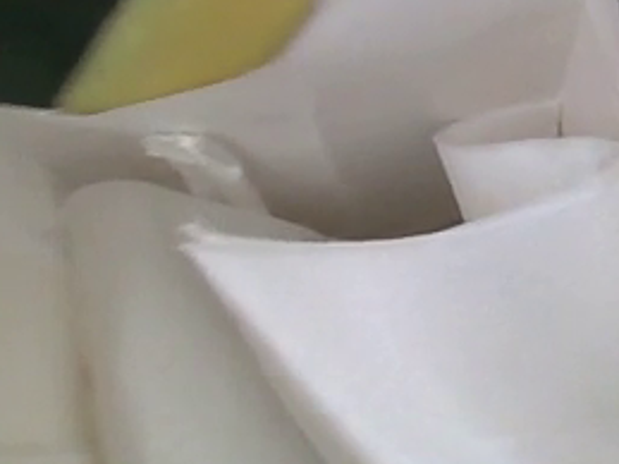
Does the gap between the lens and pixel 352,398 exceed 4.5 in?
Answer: Yes
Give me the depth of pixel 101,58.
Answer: 127 mm
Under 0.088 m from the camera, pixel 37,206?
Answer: No
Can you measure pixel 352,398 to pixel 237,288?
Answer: 29 mm
